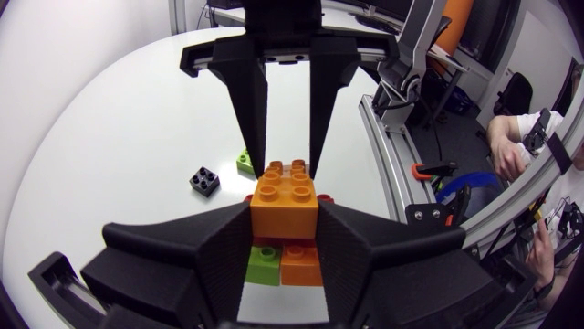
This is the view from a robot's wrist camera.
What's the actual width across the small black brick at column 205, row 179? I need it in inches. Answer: 1.4 inches.
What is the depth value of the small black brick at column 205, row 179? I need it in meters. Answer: 0.278 meters.
